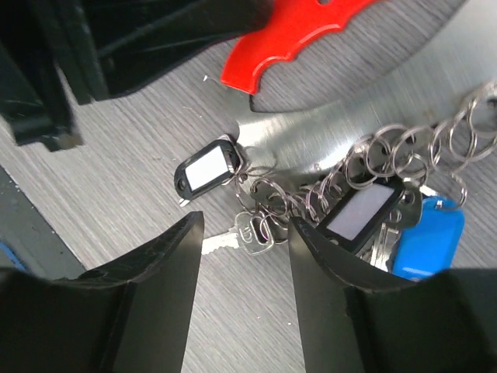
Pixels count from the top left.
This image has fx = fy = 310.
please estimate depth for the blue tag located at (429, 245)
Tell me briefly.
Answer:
13.3 cm or so.
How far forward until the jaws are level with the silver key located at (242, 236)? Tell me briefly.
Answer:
0.6 cm ahead.
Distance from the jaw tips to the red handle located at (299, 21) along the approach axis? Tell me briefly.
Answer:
5.7 cm.
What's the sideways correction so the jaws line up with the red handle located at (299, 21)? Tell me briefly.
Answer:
2.4 cm right, approximately.
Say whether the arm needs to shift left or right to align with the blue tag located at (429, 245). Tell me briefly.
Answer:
Should be right.
